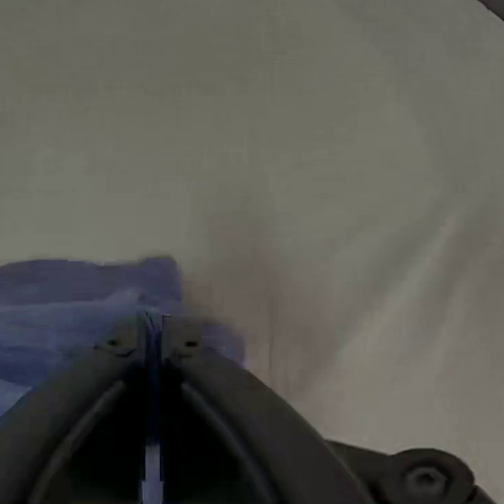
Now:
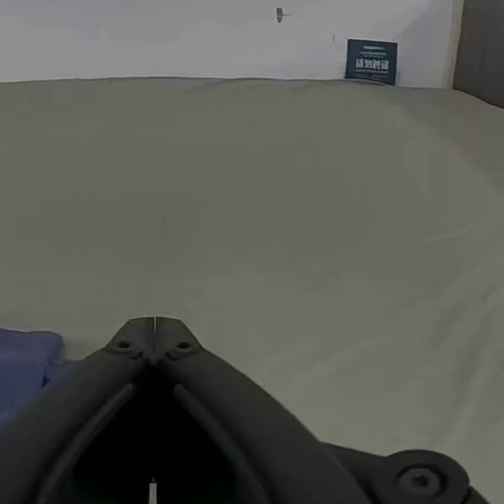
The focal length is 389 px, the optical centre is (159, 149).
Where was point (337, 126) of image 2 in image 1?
[219, 5]
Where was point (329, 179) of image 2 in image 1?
[163, 79]
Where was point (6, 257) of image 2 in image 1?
out of view
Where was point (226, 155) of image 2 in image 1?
[63, 56]
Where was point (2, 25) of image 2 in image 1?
out of view
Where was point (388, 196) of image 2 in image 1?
[230, 100]
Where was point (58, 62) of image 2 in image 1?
out of view
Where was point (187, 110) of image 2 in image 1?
[58, 1]
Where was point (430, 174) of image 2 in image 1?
[309, 69]
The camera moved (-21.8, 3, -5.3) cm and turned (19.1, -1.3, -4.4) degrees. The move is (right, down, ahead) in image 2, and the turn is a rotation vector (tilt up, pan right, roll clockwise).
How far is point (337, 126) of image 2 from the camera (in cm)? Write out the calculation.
In image 1: (219, 5)
Lens distortion: too large to triangulate
Estimated depth: about 69.6 cm
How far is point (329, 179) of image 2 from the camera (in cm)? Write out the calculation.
In image 1: (163, 79)
Lens distortion: too large to triangulate
Estimated depth: about 50.5 cm
